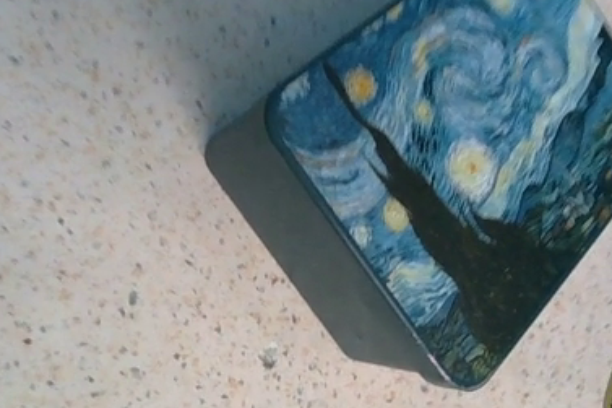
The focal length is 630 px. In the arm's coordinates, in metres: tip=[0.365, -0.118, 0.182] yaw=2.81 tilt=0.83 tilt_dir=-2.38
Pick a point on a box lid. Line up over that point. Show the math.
Box lid: pixel (469, 189)
Going straight down, the gripper lands at: (95, 332)
Gap right in the image ≈ 0.121 m
Gap up in the image ≈ 0.052 m
Image right, in the arm's axes = (cos(yaw), sin(yaw)) = (cos(2.81), sin(2.81)) = (-0.946, 0.326)
Image up, in the arm's axes = (-sin(yaw), cos(yaw)) = (-0.326, -0.946)
Move = gap right × image right + gap up × image up = 0.121 × (-0.946, 0.326) + 0.052 × (-0.326, -0.946) = (-0.131, -0.010) m
Target = tip + move = (0.365, -0.118) + (-0.131, -0.010) = (0.234, -0.128) m
Length of the move = √((-0.131)² + (-0.010)²) = 0.131 m
Lined up before moving (within 0.02 m)? 0.131 ≥ 0.02, so no
